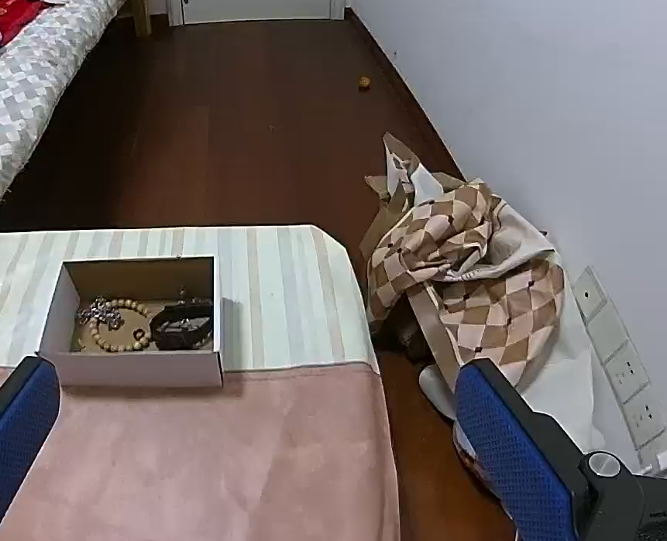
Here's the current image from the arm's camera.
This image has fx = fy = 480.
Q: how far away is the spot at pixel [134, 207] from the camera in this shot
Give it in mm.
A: 1257 mm.
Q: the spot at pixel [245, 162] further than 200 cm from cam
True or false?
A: False.
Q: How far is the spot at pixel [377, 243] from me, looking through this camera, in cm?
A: 103.1 cm.
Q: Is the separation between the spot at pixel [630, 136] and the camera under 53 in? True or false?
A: True.
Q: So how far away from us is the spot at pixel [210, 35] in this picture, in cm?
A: 208.0 cm.
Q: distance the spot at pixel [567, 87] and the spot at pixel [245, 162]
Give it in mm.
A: 968 mm.
